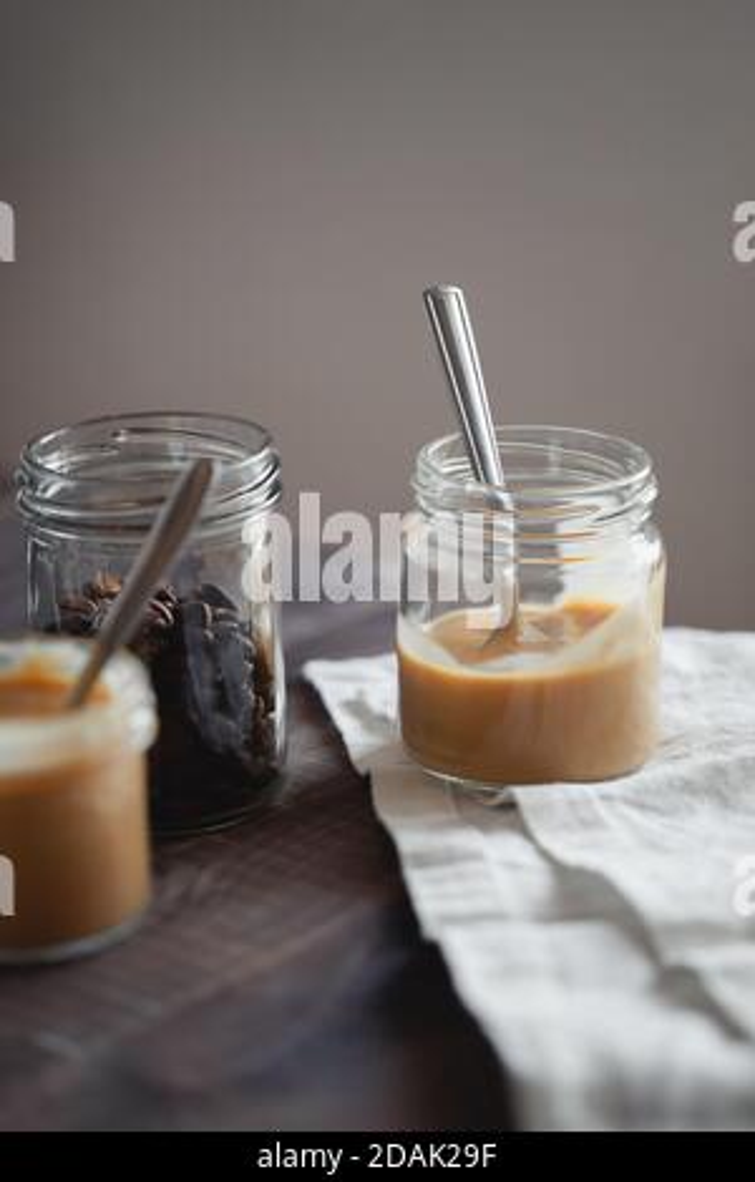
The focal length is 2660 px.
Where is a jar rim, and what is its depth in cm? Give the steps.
Position in the image: (144, 469)
Edge pixels: (18, 479), (278, 458)
Size in the image = √((278 − 18)² + (479 − 458)²) = 261 px
Actual size ≈ 7.2 cm
Depth = focal length × actual size / size in the image = 2660 × 7.2 / 261 = 73.4 cm
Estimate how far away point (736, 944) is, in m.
0.64
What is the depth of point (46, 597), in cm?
72.1
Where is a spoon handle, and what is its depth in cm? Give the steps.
Position in the image: (147, 574)
Edge pixels: (74, 707), (207, 461)
Size in the image = √((207 − 74)² + (707 − 461)²) = 280 px
Actual size ≈ 6.8 cm
Depth = focal length × actual size / size in the image = 2660 × 6.8 / 280 = 64.6 cm
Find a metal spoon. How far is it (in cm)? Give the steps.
Position in the image: (474, 416)
Edge pixels: (444, 285), (512, 619)
Size in the image = √((512 − 444)² + (619 − 285)²) = 341 px
Actual size ≈ 9.5 cm
Depth = focal length × actual size / size in the image = 2660 × 9.5 / 341 = 74.1 cm
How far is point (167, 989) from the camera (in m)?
0.63
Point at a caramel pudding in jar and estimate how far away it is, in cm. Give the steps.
Position in the image: (554, 624)
Edge pixels: (517, 783), (547, 428)
Size in the image = √((547 − 517)² + (783 − 428)²) = 356 px
Actual size ≈ 9.8 cm
Depth = focal length × actual size / size in the image = 2660 × 9.8 / 356 = 73.2 cm
